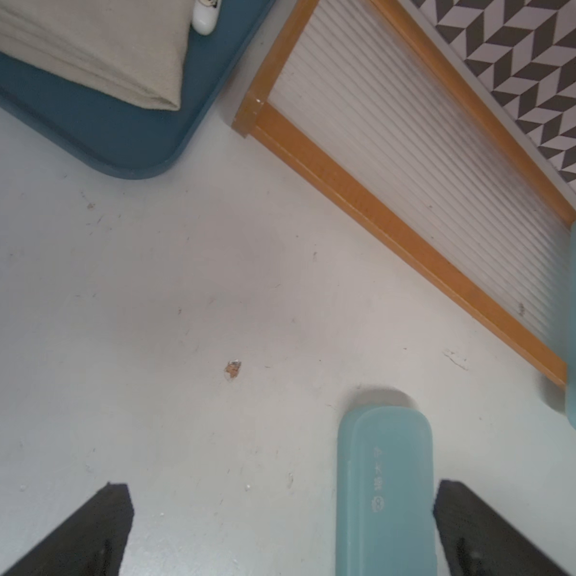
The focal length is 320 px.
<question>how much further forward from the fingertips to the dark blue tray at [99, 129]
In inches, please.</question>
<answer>5.8 in ahead.</answer>
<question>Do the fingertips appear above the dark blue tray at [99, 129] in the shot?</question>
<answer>No.</answer>
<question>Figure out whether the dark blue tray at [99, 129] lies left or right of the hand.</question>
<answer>It's left for the dark blue tray at [99, 129].</answer>
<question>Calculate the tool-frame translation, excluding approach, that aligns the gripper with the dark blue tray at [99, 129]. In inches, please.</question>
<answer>The gripper should go 3.8 in to the left and 3.6 in up.</answer>
